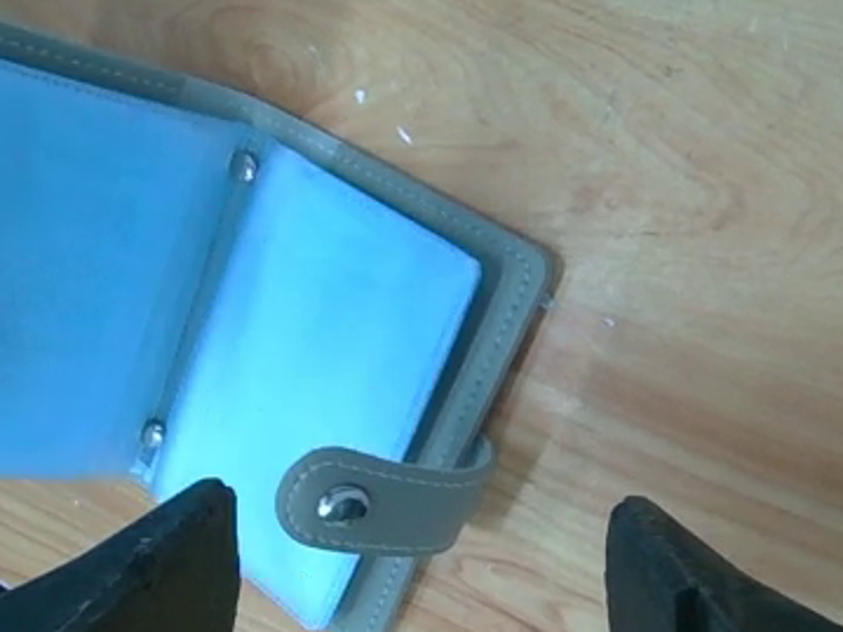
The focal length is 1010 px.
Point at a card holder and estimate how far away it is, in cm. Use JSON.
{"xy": [156, 290], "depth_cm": 22.9}
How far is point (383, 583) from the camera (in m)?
0.231
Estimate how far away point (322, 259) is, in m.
0.222
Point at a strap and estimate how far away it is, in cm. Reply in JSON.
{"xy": [362, 506], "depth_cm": 19.1}
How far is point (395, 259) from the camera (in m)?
0.213
